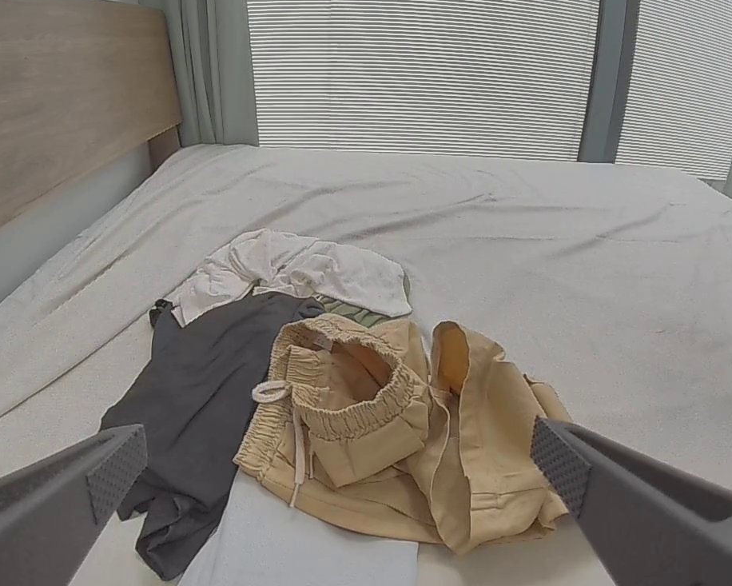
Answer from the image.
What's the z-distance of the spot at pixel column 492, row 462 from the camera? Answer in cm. Approximately 34.1 centimeters.
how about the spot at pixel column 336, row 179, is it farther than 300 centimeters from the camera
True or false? false
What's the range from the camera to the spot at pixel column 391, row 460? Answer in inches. About 13.3 inches.
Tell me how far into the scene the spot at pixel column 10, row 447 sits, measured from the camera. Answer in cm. Close to 32.7 centimeters.
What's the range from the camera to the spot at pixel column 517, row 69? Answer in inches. Its depth is about 53.8 inches.
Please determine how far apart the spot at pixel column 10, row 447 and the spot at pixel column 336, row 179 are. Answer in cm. 91.2 centimeters
